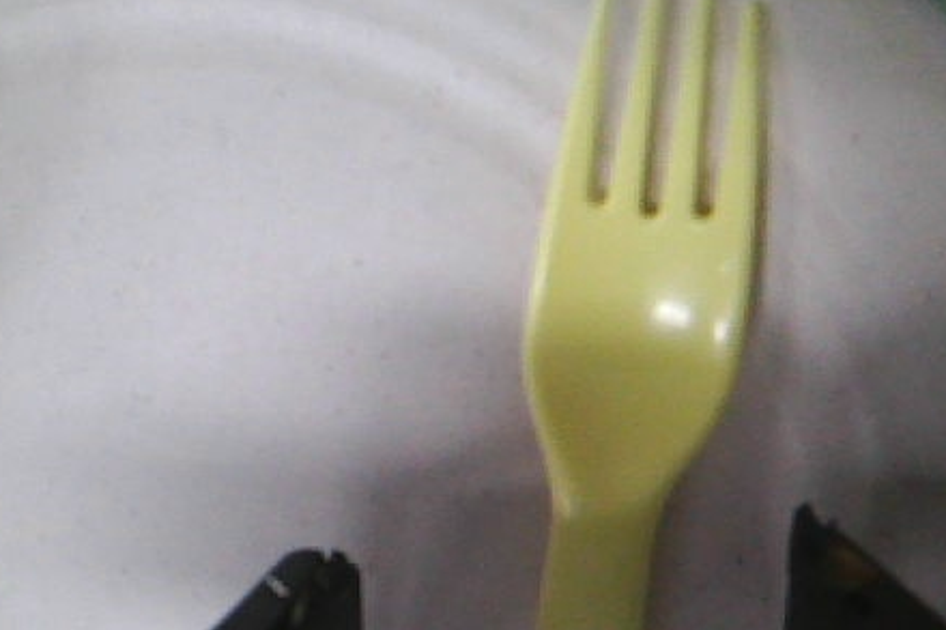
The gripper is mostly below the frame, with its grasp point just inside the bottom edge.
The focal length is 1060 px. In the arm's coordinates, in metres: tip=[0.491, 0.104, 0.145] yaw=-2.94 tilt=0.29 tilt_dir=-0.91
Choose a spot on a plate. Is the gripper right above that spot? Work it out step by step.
Plate: pixel (216, 99)
Going straight down, the gripper lands at: (583, 590)
Offset right in the image ≈ -0.044 m
Offset up in the image ≈ 0.059 m
Image right, in the arm's axes = (cos(yaw), sin(yaw)) = (cos(-2.94), sin(-2.94)) = (-0.980, -0.200)
Image up, in the arm's axes = (-sin(yaw), cos(yaw)) = (0.200, -0.980)
Move = offset right · image right + offset up · image up = -0.044 · (-0.980, -0.200) + 0.059 · (0.200, -0.980) = (0.055, -0.049) m
Goal = tip + move = (0.491, 0.104) + (0.055, -0.049) = (0.546, 0.055) m
Distance to move = √(0.055² + (-0.049)²) = 0.074 m
Lined up (within 0.02 m)? 0.074 ≥ 0.02, so no
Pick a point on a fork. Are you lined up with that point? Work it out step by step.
Fork: pixel (641, 302)
Going straight down, the gripper lands at: (583, 590)
Offset right in the image ≈ 0.008 m
Offset up in the image ≈ 0.034 m
Image right, in the arm's axes = (cos(yaw), sin(yaw)) = (cos(-2.94), sin(-2.94)) = (-0.980, -0.200)
Image up, in the arm's axes = (-sin(yaw), cos(yaw)) = (0.200, -0.980)
Move = offset right · image right + offset up · image up = 0.008 · (-0.980, -0.200) + 0.034 · (0.200, -0.980) = (-0.001, -0.035) m
Goal = tip + move = (0.491, 0.104) + (-0.001, -0.035) = (0.490, 0.069) m
Distance to move = √((-0.001)² + (-0.035)²) = 0.035 m
Lined up (within 0.02 m)? 0.035 ≥ 0.02, so no
